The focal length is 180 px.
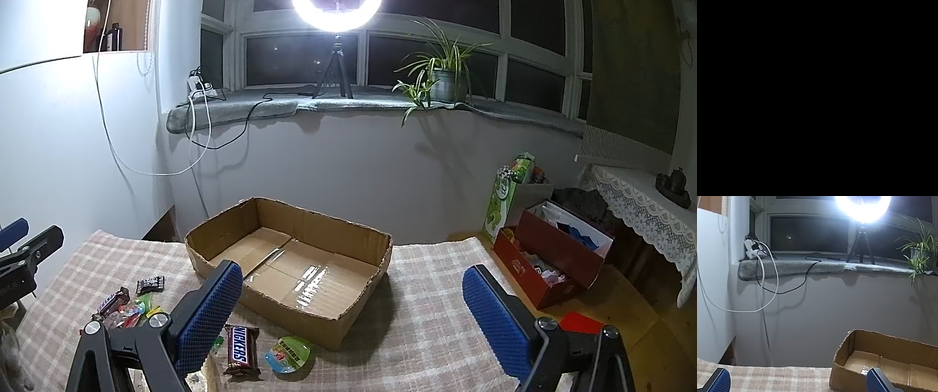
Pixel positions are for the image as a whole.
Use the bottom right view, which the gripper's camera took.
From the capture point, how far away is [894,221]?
55.99 inches

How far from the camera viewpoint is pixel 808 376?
0.349 m

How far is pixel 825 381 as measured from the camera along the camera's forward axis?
0.337 m

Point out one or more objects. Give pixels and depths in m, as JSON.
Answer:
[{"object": "checked tablecloth", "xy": [754, 389], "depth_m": 0.294}]

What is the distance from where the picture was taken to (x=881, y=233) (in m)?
1.462

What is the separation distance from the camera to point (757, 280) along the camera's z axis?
0.697m

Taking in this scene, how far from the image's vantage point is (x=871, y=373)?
98 millimetres

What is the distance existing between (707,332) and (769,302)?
29.3 centimetres

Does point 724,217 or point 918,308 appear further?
point 918,308

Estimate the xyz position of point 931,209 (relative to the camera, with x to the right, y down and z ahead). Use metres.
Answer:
(1.139, -0.870, 1.436)

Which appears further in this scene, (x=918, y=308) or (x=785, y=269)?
(x=918, y=308)

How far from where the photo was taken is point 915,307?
2.629 feet

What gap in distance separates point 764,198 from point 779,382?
1.357 m

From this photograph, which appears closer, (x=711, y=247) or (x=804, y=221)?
(x=711, y=247)

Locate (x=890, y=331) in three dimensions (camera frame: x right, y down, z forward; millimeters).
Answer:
(351, 169, 815)

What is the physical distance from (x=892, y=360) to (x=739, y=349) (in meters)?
0.661

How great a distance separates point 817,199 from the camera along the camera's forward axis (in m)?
1.328

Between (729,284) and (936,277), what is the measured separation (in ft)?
3.121
